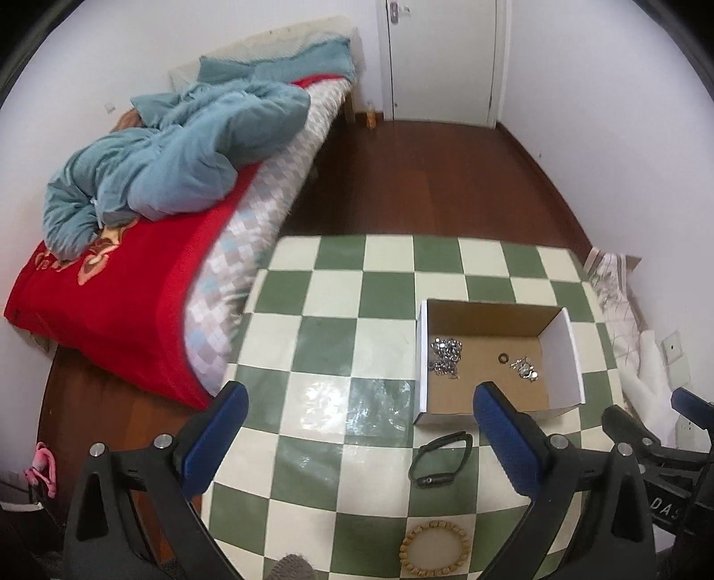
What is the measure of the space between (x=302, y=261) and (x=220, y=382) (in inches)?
9.27

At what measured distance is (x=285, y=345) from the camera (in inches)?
13.44

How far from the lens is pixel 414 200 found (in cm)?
119.1

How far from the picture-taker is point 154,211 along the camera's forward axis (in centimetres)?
42.9

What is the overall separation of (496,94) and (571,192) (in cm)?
119.2

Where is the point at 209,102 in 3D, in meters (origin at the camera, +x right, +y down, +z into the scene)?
(-0.519, -0.694, 0.651)

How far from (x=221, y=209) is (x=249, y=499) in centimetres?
48.7

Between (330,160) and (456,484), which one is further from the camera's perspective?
(330,160)

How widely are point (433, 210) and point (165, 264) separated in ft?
3.507

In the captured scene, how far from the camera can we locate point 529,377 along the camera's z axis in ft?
0.934

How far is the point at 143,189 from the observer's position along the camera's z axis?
40.0 cm

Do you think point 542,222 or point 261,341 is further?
point 542,222

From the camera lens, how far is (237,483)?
24.4cm

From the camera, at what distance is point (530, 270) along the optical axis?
1.237ft

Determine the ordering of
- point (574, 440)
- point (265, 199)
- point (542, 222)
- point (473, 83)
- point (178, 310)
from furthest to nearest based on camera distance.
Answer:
1. point (473, 83)
2. point (542, 222)
3. point (265, 199)
4. point (178, 310)
5. point (574, 440)

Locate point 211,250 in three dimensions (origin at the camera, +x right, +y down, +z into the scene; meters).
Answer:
(-0.253, -0.089, 0.413)

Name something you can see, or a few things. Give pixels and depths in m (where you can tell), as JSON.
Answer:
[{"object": "table", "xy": [338, 312], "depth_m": 0.363}, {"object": "black band", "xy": [440, 461]}, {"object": "wooden bead bracelet", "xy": [435, 546]}, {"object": "open cardboard box", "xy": [498, 357], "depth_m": 0.307}]

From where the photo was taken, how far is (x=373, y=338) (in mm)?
339
